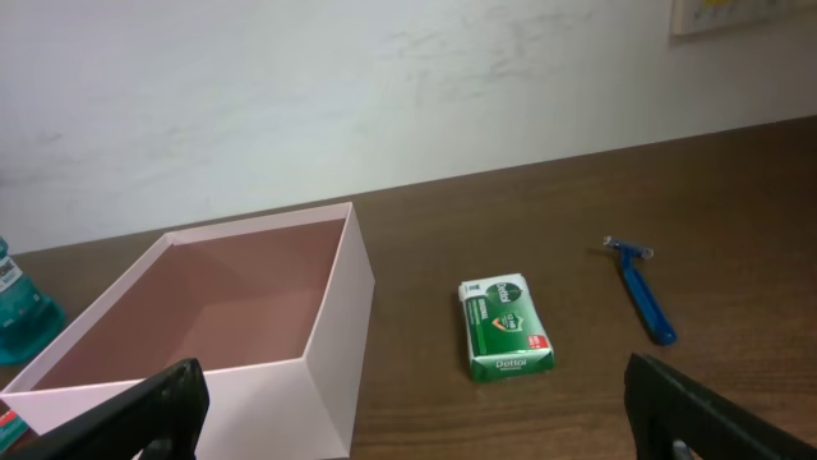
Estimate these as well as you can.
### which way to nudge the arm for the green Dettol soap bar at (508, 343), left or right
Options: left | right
right

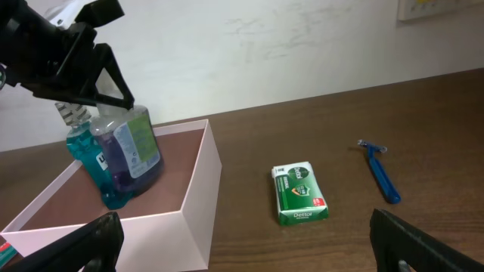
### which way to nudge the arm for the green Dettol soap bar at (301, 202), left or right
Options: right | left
right

